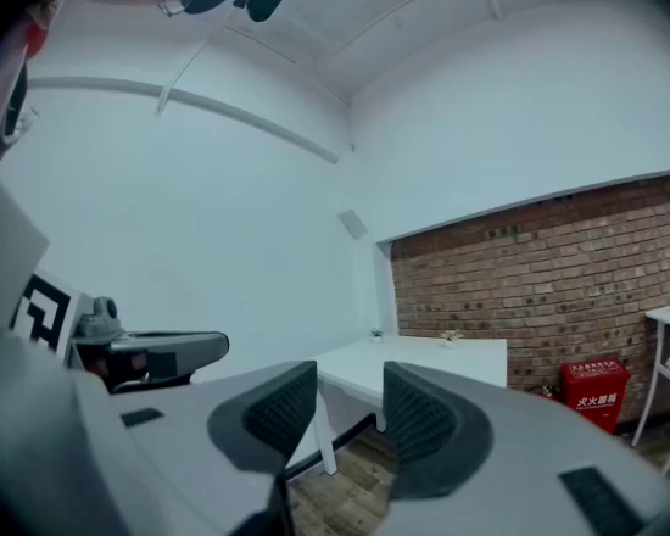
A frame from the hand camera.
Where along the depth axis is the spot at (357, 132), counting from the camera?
About 141.4 centimetres.
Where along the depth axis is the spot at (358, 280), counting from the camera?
About 128.4 centimetres.
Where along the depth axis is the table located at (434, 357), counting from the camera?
About 64.3 centimetres.
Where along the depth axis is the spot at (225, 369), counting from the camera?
About 66.2 centimetres.
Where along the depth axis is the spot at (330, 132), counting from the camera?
About 130.8 centimetres.
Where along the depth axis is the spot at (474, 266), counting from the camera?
About 89.9 centimetres.
